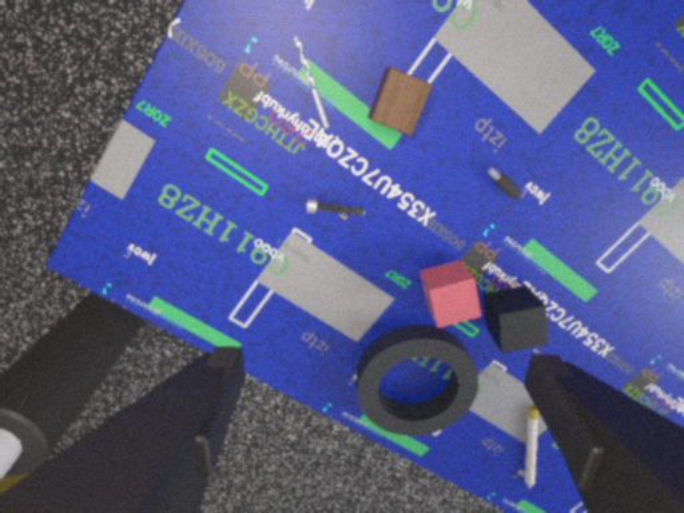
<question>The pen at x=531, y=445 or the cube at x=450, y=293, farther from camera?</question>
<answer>The pen</answer>
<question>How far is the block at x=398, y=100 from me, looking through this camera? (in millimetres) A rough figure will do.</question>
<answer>287 mm</answer>
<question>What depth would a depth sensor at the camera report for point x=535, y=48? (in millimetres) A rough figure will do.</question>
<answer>302 mm</answer>
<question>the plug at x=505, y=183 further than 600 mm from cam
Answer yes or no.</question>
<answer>No</answer>
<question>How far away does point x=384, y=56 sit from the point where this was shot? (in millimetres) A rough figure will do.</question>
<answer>300 mm</answer>
